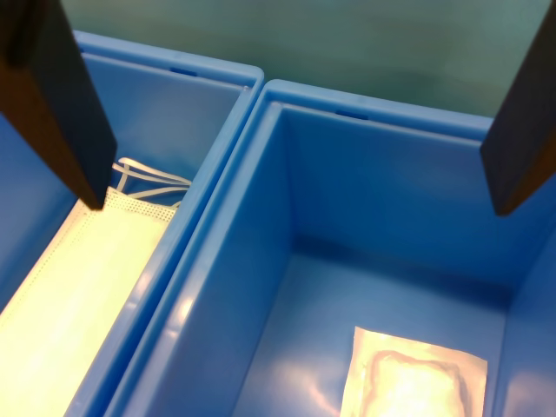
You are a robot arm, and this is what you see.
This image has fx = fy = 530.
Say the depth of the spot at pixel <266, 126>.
Its depth is about 0.245 m.
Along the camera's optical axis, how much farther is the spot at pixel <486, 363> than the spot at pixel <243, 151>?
0.047 m farther.
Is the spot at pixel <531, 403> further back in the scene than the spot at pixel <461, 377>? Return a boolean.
false
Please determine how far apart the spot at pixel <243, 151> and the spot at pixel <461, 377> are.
Roughly 0.158 m.
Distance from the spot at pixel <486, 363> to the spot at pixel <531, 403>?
That's roughly 0.057 m.
